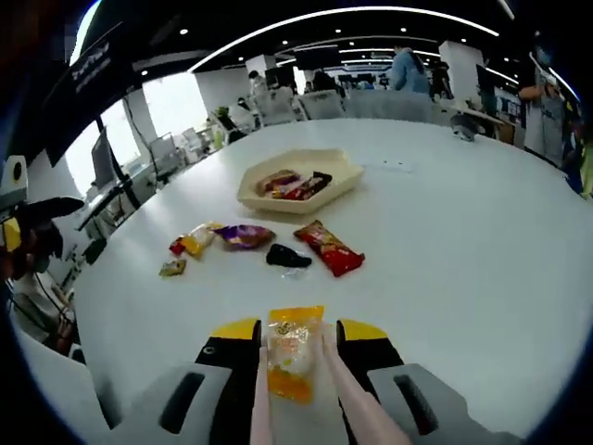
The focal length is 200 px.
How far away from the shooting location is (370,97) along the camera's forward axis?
794 millimetres

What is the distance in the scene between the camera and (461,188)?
25.1cm

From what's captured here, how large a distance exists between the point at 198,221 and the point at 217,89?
6241 millimetres

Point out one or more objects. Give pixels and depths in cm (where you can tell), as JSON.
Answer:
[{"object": "yellow packet", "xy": [294, 353]}, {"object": "white table", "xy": [482, 241]}, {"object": "black wrapper", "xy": [287, 256], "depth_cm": 20.7}, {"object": "purple packet", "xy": [246, 235], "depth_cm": 22.7}, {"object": "red packet", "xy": [329, 247], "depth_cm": 19.7}]

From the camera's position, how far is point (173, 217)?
35.7 centimetres

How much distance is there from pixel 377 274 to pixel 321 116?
188.4cm

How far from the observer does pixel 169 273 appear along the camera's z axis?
22.1 cm

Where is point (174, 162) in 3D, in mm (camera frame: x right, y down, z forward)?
(-1664, -887, 2110)

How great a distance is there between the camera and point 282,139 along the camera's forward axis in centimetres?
65.9

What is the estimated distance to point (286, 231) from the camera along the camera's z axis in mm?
250

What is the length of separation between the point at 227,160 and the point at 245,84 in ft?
21.760

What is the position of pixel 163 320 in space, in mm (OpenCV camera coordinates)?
(-157, 105, 168)

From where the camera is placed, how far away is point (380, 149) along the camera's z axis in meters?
0.427

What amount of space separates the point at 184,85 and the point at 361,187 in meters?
5.957

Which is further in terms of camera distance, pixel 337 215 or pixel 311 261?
pixel 337 215

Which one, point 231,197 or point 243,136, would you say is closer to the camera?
point 231,197

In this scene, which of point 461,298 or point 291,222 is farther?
point 291,222

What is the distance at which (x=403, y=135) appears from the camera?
51.0 centimetres
